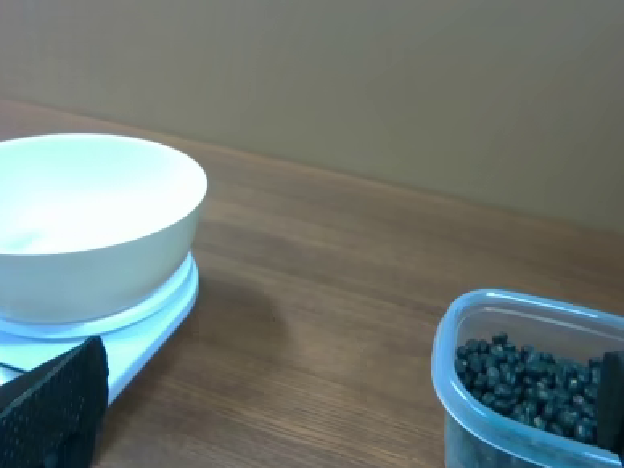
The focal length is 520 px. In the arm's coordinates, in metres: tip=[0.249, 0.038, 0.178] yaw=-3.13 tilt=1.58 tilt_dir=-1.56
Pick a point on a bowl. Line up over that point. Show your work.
Bowl: pixel (50, 216)
Where the gripper would land: below the image
Error right in the image ≈ -0.215 m
Error up in the image ≈ 0.269 m
Image right, in the arm's axes = (cos(yaw), sin(yaw)) = (cos(-3.13), sin(-3.13)) = (-1.000, -0.012)
Image up, in the arm's axes = (-sin(yaw), cos(yaw)) = (0.012, -1.000)
Move = error right · image right + error up · image up = -0.215 · (-1.000, -0.012) + 0.269 · (0.012, -1.000) = (0.218, -0.266) m
Goal = tip + move = (0.249, 0.038) + (0.218, -0.266) = (0.467, -0.228) m
Distance to move = √(0.218² + (-0.266)²) = 0.344 m
Lined up to begin with (within 0.02 m)? 0.344 ≥ 0.02, so no
